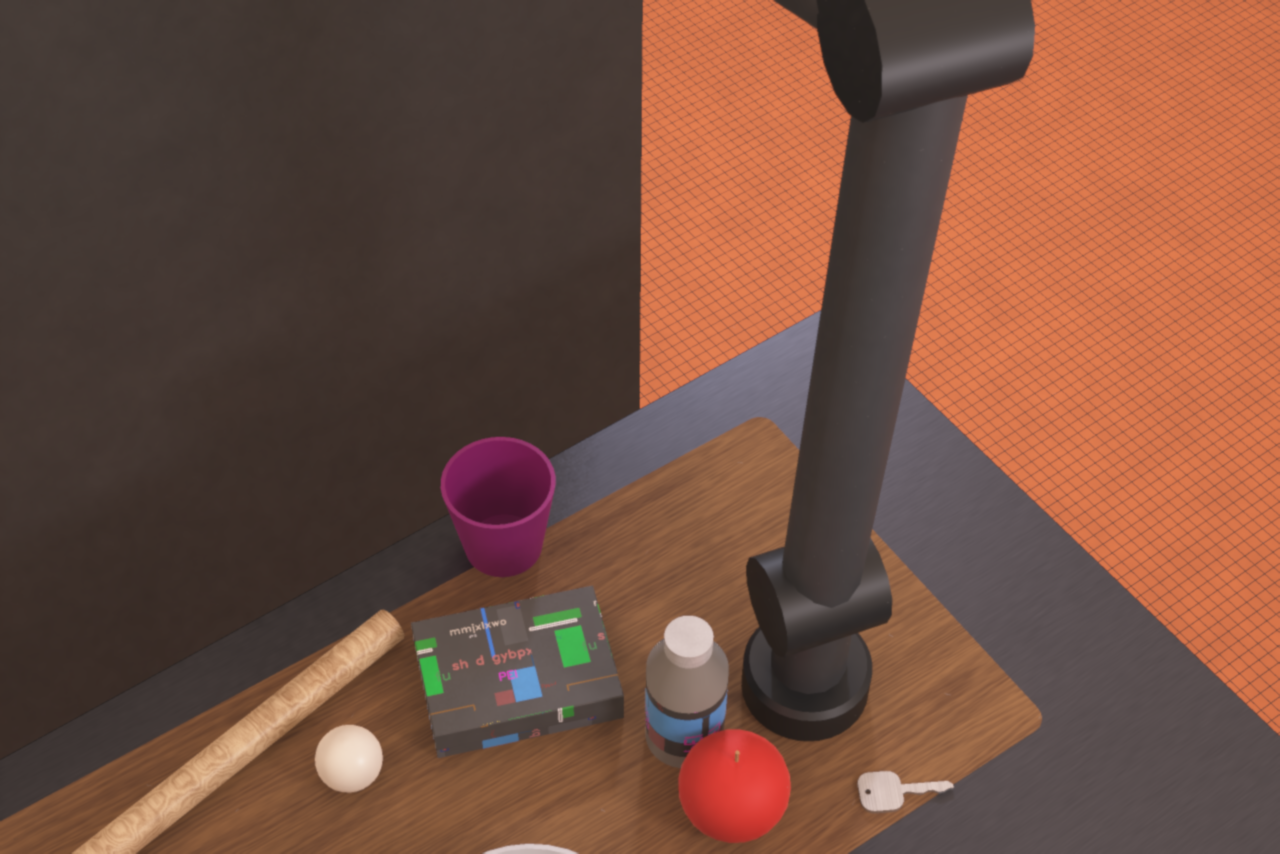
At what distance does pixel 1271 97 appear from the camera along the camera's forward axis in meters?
2.887

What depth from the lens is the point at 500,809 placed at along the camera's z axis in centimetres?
121.4

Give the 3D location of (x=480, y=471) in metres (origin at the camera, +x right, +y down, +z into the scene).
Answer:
(-0.112, 0.031, 1.323)

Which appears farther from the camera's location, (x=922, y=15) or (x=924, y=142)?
(x=924, y=142)

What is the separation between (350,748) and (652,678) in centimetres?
19.8

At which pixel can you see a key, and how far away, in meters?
[891, 791], 1.219 meters

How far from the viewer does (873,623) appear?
3.839ft

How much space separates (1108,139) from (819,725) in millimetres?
1816

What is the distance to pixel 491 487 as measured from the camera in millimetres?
1337

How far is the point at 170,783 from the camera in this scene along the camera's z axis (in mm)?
1196

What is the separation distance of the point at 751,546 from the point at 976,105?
169.0cm

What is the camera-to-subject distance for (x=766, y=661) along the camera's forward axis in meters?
1.244

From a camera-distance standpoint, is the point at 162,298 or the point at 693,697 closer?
the point at 693,697

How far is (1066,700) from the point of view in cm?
126.7

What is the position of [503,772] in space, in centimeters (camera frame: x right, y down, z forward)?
(-8.9, 22.6, 123.1)

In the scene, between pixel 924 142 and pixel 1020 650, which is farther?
pixel 1020 650

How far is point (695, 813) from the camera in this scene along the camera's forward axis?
1169mm

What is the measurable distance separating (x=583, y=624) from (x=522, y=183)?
1.577 ft

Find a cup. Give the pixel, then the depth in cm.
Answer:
[499, 498], 134.5 cm
